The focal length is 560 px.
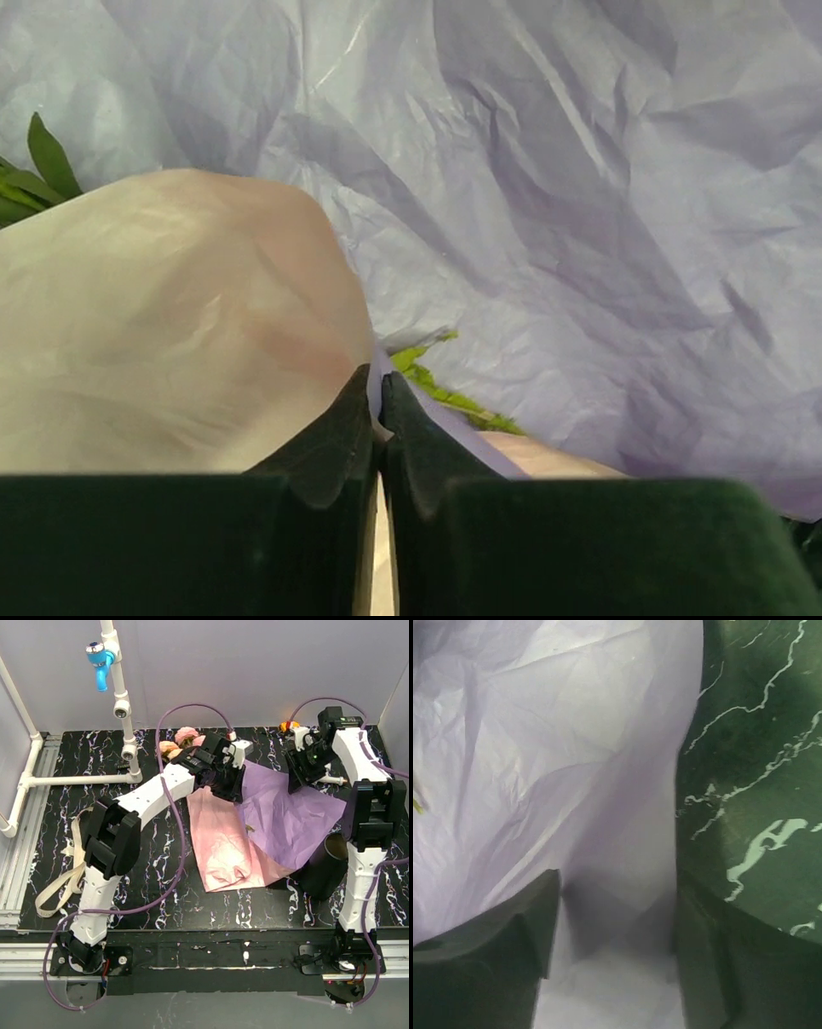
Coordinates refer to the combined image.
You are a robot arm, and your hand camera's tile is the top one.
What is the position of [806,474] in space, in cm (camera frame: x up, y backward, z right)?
(-7.7, -26.1, 18.2)

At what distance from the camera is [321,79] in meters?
0.215

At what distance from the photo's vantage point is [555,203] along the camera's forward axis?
235mm

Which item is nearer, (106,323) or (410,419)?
(410,419)

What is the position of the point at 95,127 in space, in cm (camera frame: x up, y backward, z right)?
(6.2, -18.4, -10.8)

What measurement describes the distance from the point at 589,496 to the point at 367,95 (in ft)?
0.704

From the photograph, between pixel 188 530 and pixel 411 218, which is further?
pixel 411 218

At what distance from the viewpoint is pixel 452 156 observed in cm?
23.3

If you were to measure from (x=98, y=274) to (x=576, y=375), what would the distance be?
0.733ft

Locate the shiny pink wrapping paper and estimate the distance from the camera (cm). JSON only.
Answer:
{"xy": [111, 334], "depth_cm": 18.4}

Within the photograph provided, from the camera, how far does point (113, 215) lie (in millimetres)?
175

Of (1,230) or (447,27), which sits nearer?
(1,230)

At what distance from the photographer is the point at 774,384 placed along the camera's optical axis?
0.251m

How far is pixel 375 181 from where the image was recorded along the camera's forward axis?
23.1cm

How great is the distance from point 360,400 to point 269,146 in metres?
0.133

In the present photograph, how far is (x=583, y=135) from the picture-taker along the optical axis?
0.215 meters

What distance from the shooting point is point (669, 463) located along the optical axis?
0.980 ft
